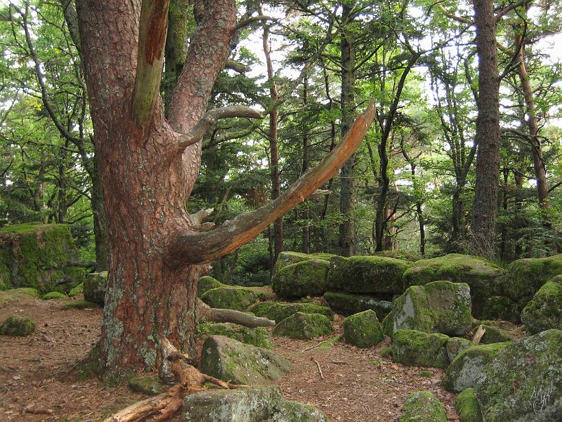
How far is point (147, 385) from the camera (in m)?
3.56
